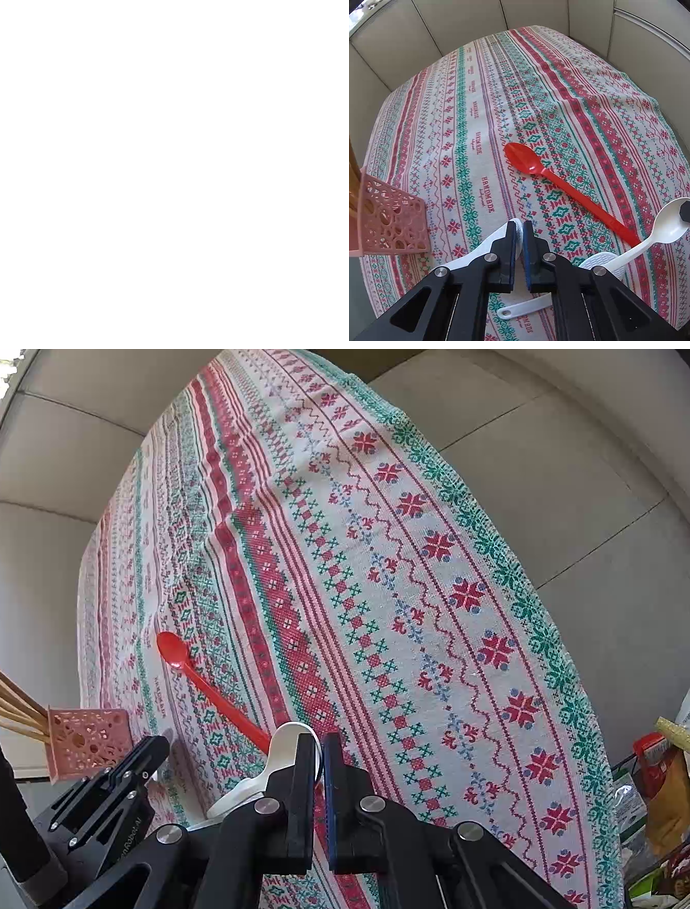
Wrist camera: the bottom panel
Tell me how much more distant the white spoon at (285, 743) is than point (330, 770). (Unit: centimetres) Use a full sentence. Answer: Behind point (330, 770), at a greater camera distance, sits the white spoon at (285, 743), by 4.0 centimetres.
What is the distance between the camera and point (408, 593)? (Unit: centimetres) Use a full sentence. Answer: Point (408, 593) lies at roughly 15.3 centimetres from the camera.
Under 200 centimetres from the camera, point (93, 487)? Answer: Yes
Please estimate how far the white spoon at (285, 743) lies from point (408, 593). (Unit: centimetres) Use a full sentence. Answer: Point (408, 593) lies at a distance from the white spoon at (285, 743) of about 9.2 centimetres.
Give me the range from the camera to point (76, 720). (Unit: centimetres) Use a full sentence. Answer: Looking through the camera, point (76, 720) is about 22.4 centimetres away.
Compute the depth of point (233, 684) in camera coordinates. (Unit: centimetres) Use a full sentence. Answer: Looking through the camera, point (233, 684) is about 20.3 centimetres away.
